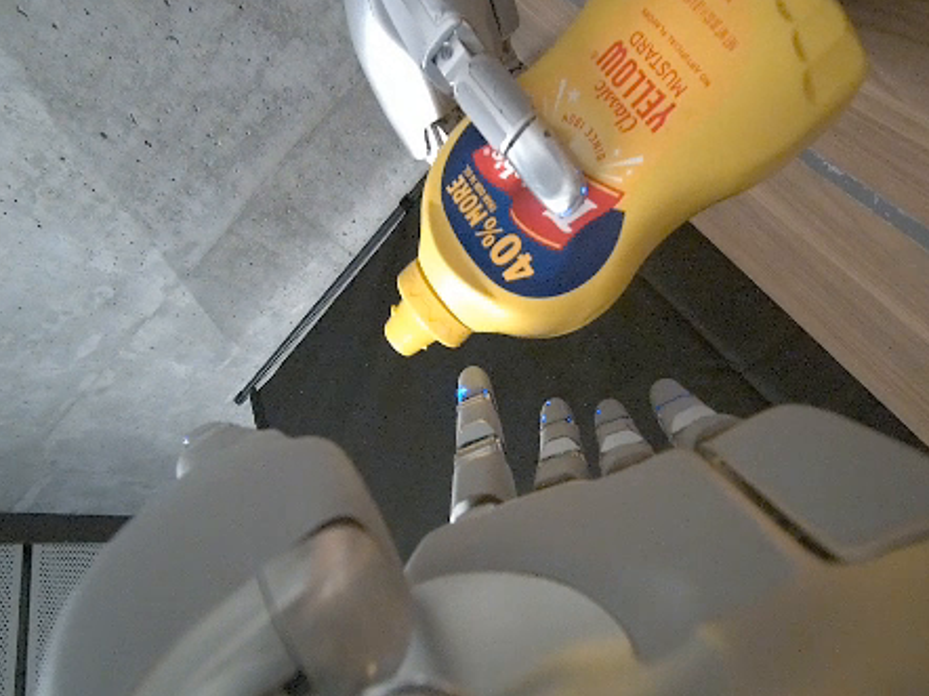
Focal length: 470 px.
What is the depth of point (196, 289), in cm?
96.5
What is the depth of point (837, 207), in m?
0.323
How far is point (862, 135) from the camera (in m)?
0.262
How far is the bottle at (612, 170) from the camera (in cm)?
17.7
